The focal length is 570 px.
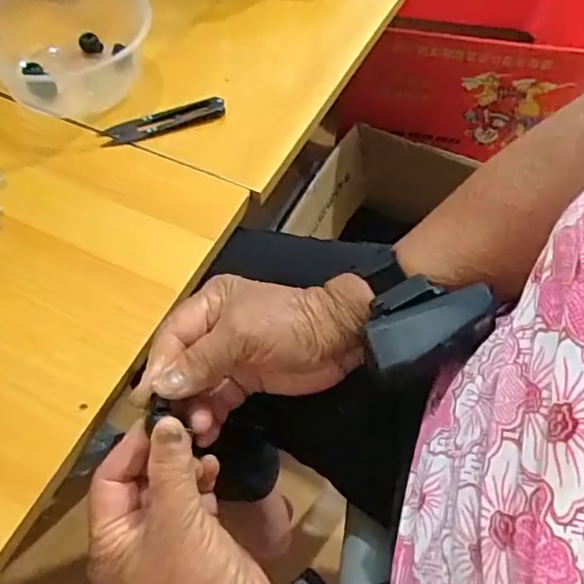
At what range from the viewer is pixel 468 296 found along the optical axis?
0.945 ft

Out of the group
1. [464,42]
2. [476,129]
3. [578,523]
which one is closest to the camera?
[578,523]

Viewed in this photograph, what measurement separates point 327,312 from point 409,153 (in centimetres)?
64.7

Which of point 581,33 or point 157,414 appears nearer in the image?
point 157,414

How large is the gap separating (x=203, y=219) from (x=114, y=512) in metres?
0.208

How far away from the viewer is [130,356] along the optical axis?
35.3cm

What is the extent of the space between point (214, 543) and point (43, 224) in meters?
0.259

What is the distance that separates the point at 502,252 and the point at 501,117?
654 mm

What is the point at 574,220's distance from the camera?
21.2cm

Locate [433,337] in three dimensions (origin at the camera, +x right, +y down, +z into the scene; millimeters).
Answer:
(69, 22, 279)

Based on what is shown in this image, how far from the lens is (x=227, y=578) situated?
0.267m

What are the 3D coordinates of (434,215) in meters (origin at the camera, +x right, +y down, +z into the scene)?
(0.082, -0.044, 0.326)

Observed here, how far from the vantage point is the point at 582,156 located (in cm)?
29.0

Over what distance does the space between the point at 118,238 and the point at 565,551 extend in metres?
0.333

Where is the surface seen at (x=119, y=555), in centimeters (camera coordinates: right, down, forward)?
(-8.5, 13.1, 28.2)

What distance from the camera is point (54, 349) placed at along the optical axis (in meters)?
0.358

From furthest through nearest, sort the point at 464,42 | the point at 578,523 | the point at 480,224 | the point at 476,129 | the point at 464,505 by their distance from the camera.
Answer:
the point at 476,129 → the point at 464,42 → the point at 480,224 → the point at 464,505 → the point at 578,523

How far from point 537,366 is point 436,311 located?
7.9cm

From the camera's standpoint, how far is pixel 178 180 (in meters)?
0.436

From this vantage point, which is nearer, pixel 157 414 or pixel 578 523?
pixel 578 523

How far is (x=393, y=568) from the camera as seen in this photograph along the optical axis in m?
0.282

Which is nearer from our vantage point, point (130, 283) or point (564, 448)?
point (564, 448)

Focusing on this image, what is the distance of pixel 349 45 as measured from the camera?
588 mm
